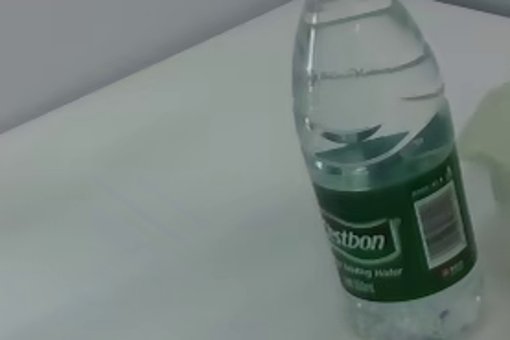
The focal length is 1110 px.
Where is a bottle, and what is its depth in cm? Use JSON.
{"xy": [380, 149], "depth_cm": 41.8}
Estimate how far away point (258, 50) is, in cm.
84.9
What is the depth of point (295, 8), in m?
0.911
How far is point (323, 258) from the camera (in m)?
0.558
